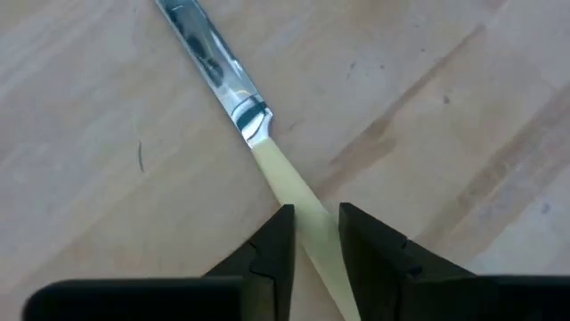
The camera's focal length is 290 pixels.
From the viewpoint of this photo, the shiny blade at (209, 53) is 4.6 in away.
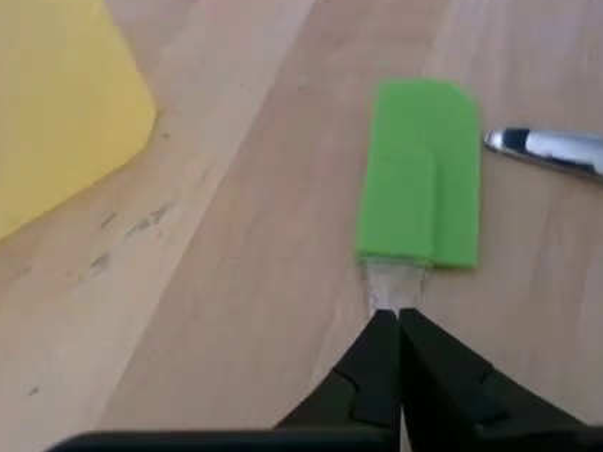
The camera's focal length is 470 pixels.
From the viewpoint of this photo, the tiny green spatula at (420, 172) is 4.7 in away.
